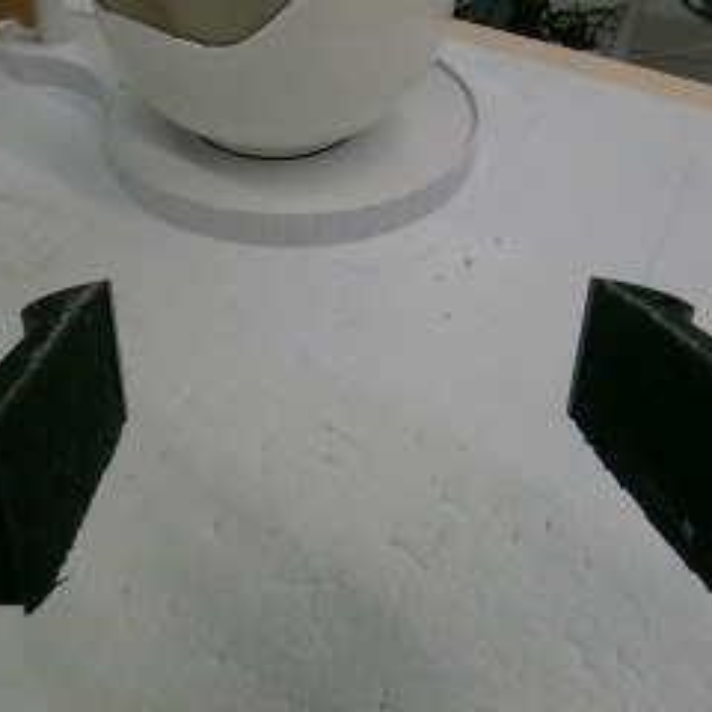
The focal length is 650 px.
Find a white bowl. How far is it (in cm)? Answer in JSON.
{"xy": [277, 81], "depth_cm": 21.0}
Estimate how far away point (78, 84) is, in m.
0.319
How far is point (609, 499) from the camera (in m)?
0.175
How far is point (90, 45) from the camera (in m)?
0.327
